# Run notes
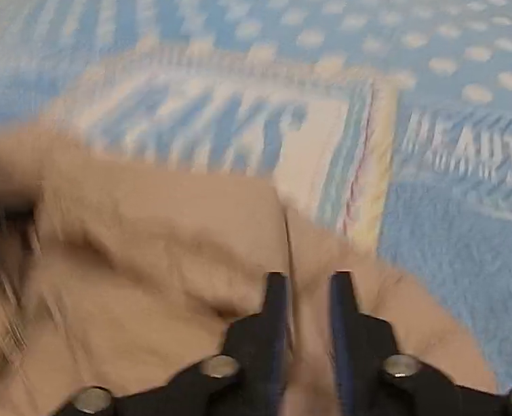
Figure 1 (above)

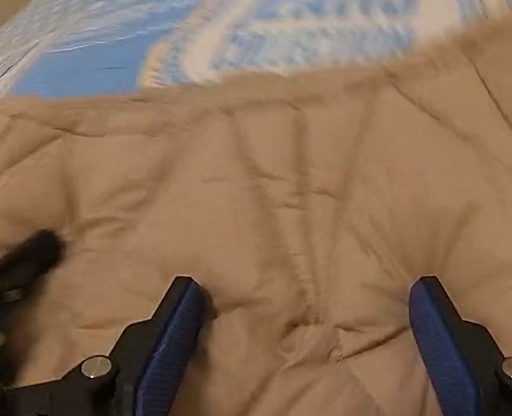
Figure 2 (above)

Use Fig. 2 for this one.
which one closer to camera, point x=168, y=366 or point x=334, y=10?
point x=168, y=366
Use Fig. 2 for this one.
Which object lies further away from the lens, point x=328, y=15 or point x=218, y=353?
point x=328, y=15
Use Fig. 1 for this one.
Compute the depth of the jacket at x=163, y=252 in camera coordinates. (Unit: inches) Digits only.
7.7
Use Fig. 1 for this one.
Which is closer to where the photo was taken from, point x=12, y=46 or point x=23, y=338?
point x=23, y=338
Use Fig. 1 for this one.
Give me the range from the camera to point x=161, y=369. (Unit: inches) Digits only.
6.7
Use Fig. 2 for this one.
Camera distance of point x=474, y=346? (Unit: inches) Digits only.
3.0
